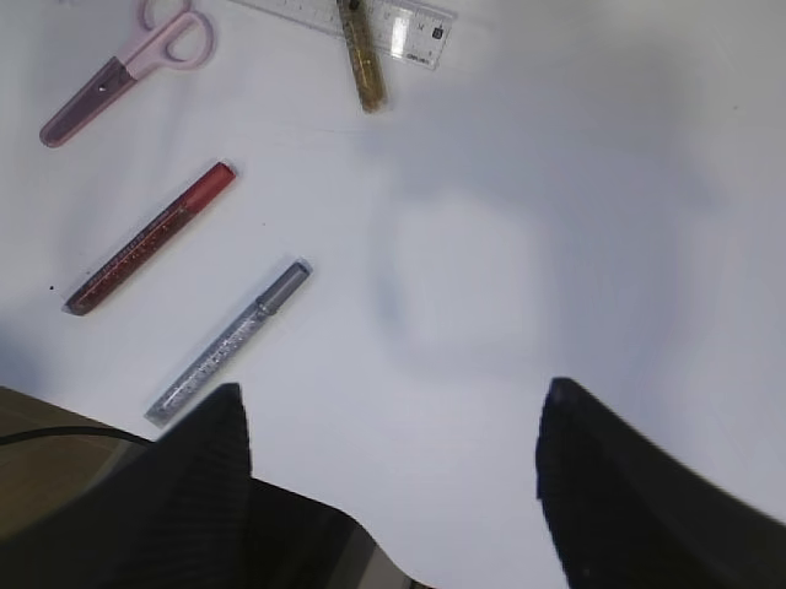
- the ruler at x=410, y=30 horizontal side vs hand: right
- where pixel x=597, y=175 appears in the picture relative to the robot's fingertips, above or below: above
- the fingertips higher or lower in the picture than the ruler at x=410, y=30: lower
